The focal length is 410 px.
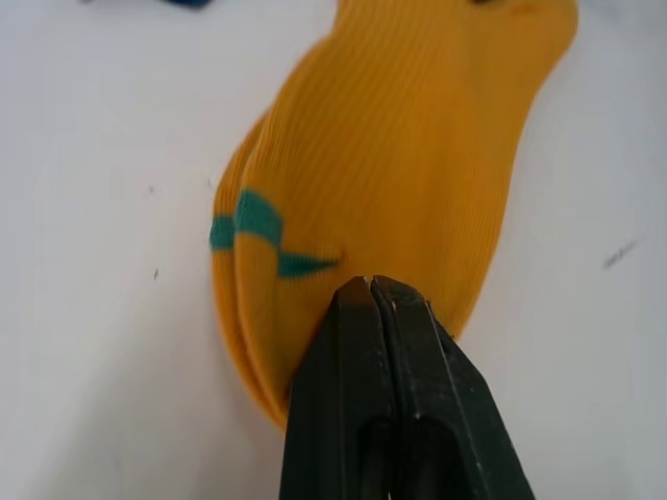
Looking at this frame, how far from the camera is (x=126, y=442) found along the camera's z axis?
3.48 inches

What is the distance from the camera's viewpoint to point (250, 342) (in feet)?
0.257

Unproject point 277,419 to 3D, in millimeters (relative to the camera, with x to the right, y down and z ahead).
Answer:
(-11, 34, 82)

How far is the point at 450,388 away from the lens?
2.36 inches

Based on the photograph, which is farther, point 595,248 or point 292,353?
point 595,248

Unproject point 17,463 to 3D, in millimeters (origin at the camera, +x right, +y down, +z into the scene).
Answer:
(-66, 45, 86)

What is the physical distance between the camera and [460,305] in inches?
4.01

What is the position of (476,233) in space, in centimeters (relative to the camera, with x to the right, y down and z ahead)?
(3.8, -0.4, 10.9)

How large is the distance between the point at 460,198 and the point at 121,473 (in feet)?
0.338

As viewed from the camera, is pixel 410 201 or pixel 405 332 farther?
pixel 410 201

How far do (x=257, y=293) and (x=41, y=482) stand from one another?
0.199 feet

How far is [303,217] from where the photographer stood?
0.318ft

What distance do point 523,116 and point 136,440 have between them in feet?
0.479

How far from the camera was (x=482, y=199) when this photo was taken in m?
0.113

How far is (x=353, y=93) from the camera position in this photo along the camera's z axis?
11.1 centimetres

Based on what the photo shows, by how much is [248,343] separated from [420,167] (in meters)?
0.065

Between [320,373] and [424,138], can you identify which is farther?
[424,138]

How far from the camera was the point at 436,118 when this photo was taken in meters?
0.118

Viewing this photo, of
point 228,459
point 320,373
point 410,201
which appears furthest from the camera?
point 410,201

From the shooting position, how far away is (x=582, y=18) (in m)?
0.183

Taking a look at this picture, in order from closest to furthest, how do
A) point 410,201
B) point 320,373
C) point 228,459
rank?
point 320,373 < point 228,459 < point 410,201

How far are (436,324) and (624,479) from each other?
66mm

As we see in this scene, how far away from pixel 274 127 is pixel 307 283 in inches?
1.54
